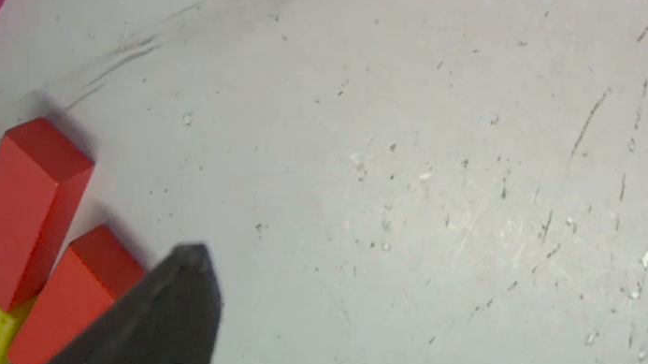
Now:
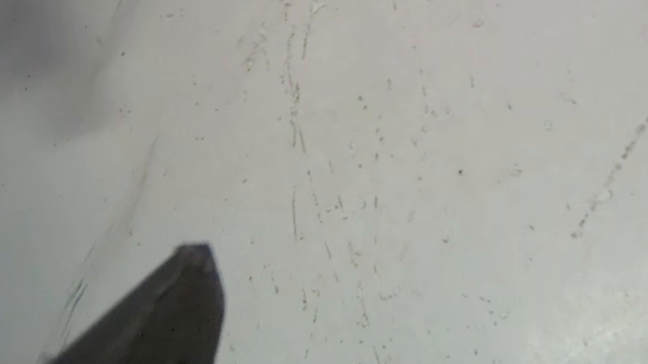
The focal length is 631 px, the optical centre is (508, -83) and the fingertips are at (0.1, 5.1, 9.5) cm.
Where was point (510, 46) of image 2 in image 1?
out of view
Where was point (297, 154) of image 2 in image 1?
[638, 52]
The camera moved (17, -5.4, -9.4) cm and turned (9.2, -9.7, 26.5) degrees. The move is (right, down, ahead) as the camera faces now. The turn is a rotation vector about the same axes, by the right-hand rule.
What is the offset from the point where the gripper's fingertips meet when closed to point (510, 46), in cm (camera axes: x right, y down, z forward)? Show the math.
Same point in image 1: out of view, so can't triangulate
Estimated depth ≈ 21.4 cm
Right of the camera ≈ 0.0 cm
Down from the camera ≈ 4.1 cm
From the fingertips = (right, down, depth) − fingertips = (0.0, 4.1, 21.4) − (0.1, 5.1, 9.5) = (-0.1, -1.0, 11.9) cm
Would closing now pinch that exact spot? no
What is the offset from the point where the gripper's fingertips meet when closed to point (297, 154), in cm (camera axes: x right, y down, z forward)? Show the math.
Same point in image 1: (638, 52)
Lens distortion: small
With the camera's turn undone = (638, 52) rotated by (-9.2, 9.7, -26.5) degrees = (836, 63)
Disparity in x = 836 − 297 = 539 px
Pixels from centre = 836 − 508 = 328 px
Depth = (focal length × move right − pixels from centre × move ahead) / disparity = (631 × 17 − 328 × (-9.4)) / 539 = (10727 − (-3083.2)) / 539 = 13810.2 / 539 = 25.6 cm
Right of the camera ≈ -8.6 cm
Down from the camera ≈ 9.0 cm
From the fingertips = (right, down, depth) − fingertips = (-8.6, 9.0, 25.6) − (0.1, 5.1, 9.5) = (-8.7, 3.9, 16.1) cm
Would closing now pinch that exact spot? no
